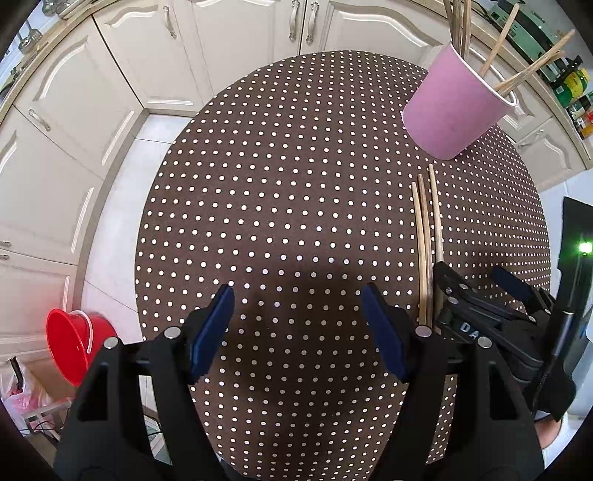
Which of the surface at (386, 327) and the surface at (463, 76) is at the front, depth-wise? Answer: the surface at (386, 327)
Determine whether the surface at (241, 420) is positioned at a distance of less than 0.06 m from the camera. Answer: nope
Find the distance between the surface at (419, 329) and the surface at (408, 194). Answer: about 0.140 m
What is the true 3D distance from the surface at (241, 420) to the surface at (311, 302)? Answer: about 0.116 m
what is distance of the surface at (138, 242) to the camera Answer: about 0.156 m
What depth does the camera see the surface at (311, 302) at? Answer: about 0.158 m
